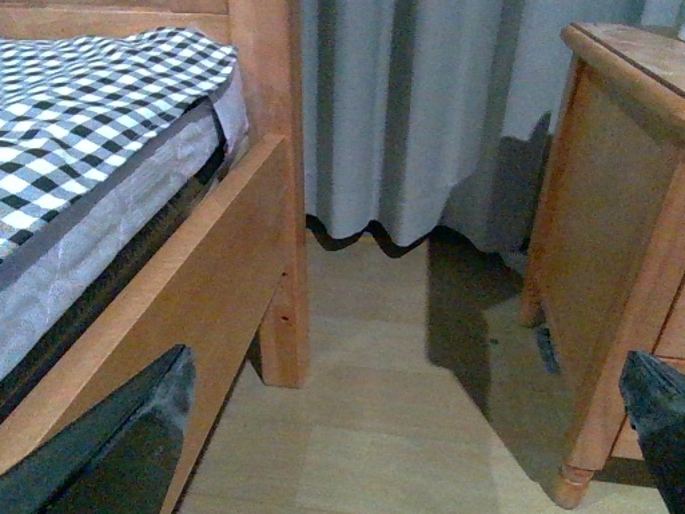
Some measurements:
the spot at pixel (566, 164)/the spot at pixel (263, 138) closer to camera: The spot at pixel (263, 138)
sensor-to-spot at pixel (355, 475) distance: 0.648 m
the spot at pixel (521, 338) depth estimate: 0.863 m
